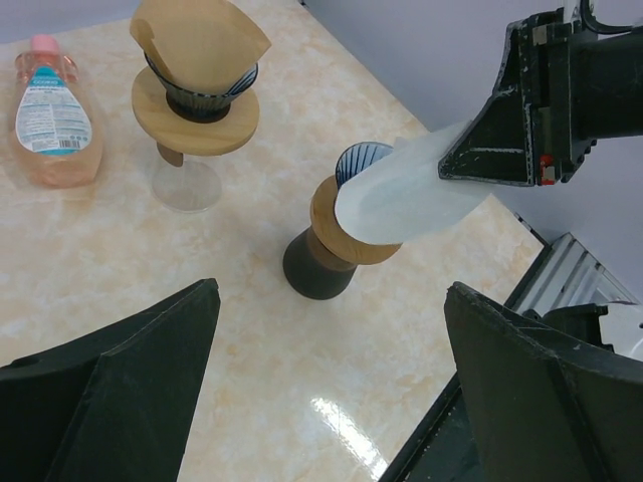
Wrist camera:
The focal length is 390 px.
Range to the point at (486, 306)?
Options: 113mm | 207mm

113mm

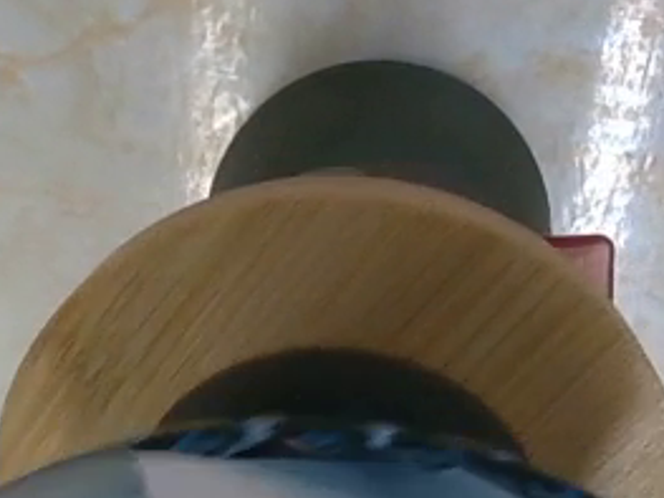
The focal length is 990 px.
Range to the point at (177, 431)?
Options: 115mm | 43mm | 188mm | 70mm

115mm

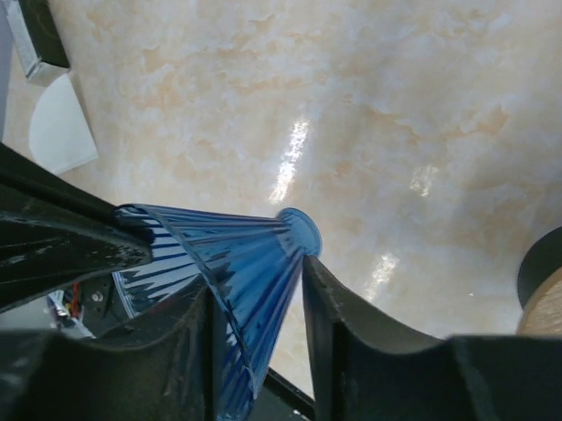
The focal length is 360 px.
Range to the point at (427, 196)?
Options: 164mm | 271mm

271mm

